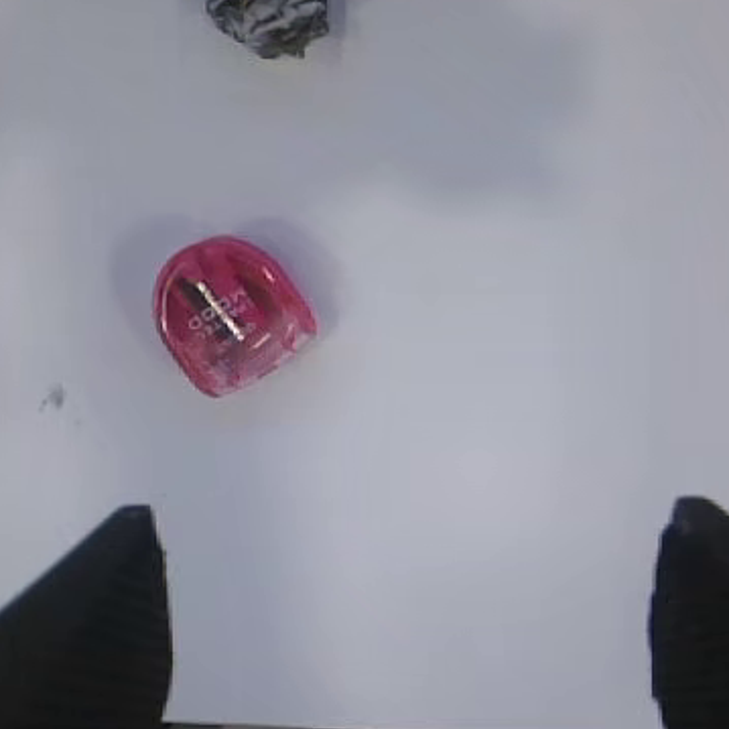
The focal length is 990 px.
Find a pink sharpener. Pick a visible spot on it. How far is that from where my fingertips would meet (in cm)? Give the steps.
Where the fingertips would meet: pixel (404, 529), depth ≈ 12.1 cm
Pink sharpener: pixel (232, 317), depth ≈ 26.7 cm
Forward = object depth - fingertip depth = 26.7 - 12.1 = 14.6 cm
Right of the fingertips ≈ -4.8 cm
Down from the fingertips ≈ -2.6 cm
Distance = √(forward² + right² + down²) = √(14.6² + (-4.8)² + (-2.6)²) = 15.6 cm
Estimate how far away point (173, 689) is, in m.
0.297
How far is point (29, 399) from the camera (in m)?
0.285
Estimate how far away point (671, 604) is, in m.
0.112
